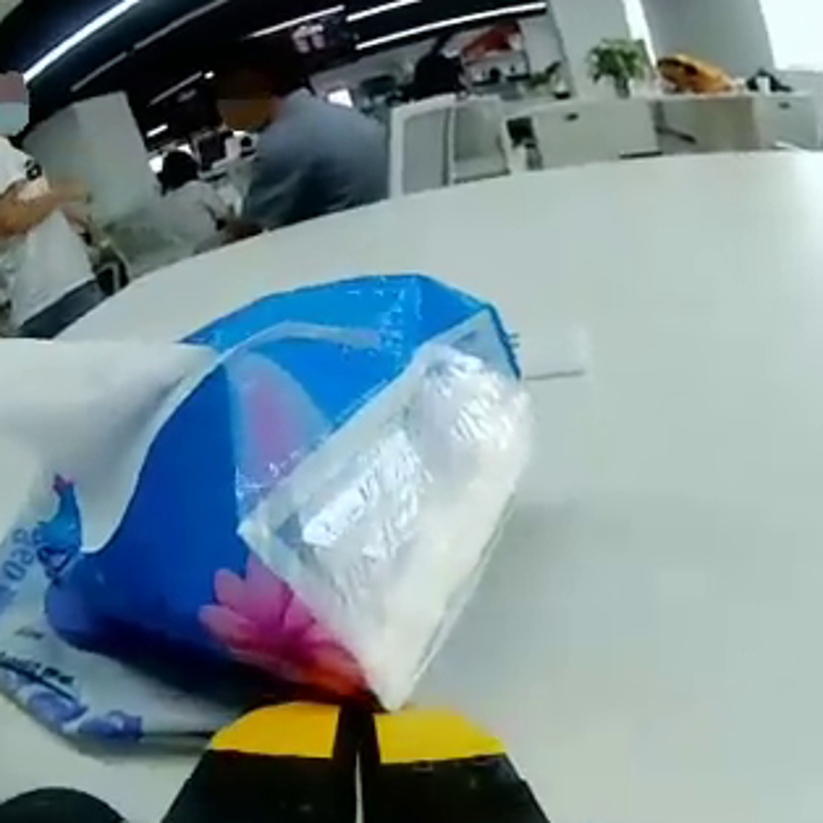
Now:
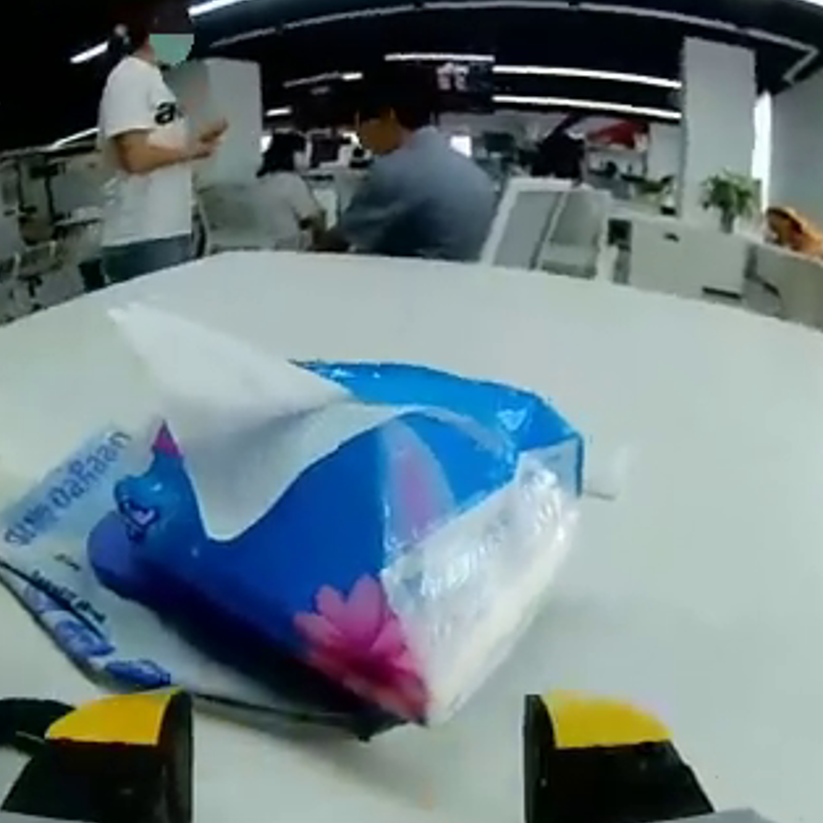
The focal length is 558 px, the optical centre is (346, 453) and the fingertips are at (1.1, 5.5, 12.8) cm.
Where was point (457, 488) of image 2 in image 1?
[326, 404]
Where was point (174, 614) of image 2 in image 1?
[135, 654]
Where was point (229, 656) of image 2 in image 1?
[193, 682]
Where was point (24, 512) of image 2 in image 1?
out of view
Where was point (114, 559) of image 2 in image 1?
[67, 616]
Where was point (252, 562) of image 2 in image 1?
[148, 567]
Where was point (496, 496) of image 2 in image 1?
[381, 398]
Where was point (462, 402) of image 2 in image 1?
[331, 311]
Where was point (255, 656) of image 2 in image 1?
[212, 674]
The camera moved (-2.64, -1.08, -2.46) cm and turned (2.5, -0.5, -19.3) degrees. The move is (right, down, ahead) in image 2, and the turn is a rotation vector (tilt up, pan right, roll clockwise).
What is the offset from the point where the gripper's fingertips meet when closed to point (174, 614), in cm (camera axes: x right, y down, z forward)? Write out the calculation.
Match in image 1: (135, 654)
Lens distortion: too large to triangulate
Estimated depth ≈ 18.8 cm
Right of the camera ≈ -6.2 cm
Down from the camera ≈ 5.8 cm
From the fingertips = (right, down, depth) − fingertips = (-6.2, 5.8, 18.8) − (1.1, 5.5, 12.8) = (-7.3, 0.3, 6.0) cm
Between the fingers? no
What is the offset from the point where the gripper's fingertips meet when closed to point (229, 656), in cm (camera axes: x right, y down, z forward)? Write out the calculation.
Match in image 1: (193, 682)
Lens distortion: too large to triangulate
Estimated depth ≈ 17.4 cm
Right of the camera ≈ -3.9 cm
Down from the camera ≈ 6.8 cm
From the fingertips = (right, down, depth) − fingertips = (-3.9, 6.8, 17.4) − (1.1, 5.5, 12.8) = (-5.0, 1.3, 4.6) cm
Between the fingers? no
